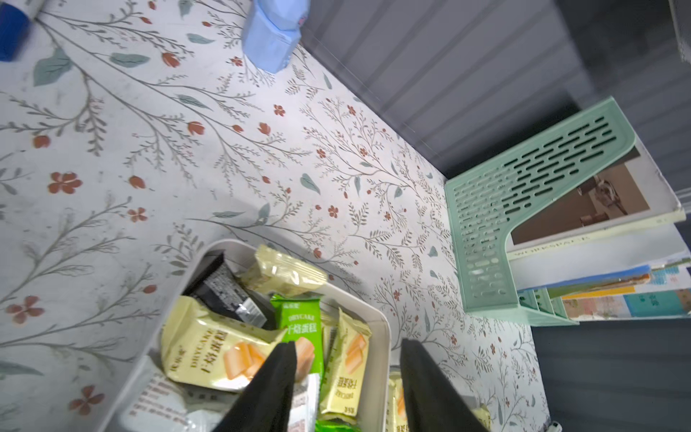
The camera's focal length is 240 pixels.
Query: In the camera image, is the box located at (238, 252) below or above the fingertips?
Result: Above
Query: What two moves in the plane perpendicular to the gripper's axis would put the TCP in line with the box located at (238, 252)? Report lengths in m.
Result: Left 0.086 meters and down 0.027 meters
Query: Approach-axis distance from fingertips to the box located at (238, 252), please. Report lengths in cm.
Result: 10.2 centimeters
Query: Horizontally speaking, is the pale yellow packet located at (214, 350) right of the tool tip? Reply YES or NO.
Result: NO
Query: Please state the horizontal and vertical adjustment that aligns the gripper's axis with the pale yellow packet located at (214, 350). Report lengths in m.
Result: Left 0.090 meters and down 0.064 meters
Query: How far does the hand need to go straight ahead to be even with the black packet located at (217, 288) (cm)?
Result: 8.3 centimeters
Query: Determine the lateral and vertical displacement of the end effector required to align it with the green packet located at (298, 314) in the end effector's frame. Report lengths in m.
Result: Left 0.042 meters and down 0.087 meters
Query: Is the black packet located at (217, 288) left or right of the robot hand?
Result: Left
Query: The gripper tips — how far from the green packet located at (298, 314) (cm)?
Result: 13.7 centimeters
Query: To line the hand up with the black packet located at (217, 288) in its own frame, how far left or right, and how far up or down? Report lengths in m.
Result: Left 0.100 meters and down 0.045 meters
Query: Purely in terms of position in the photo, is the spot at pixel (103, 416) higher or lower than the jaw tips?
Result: Lower
